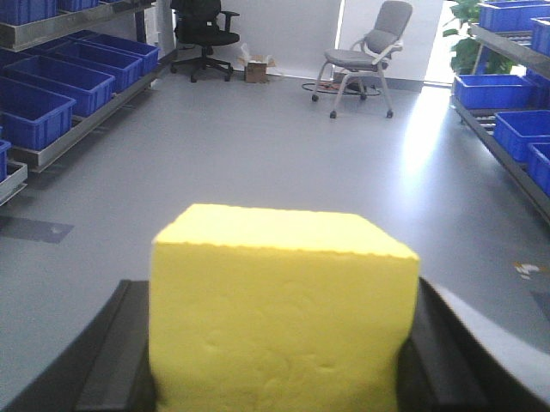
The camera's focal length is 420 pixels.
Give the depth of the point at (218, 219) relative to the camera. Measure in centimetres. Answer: Its depth is about 9.6 centimetres.
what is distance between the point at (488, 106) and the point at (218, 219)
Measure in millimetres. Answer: roughly 3503 millimetres
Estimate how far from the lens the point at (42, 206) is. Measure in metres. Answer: It's about 1.949 metres away.
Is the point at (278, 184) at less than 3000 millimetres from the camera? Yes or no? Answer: yes
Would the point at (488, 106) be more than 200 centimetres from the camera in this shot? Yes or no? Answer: yes
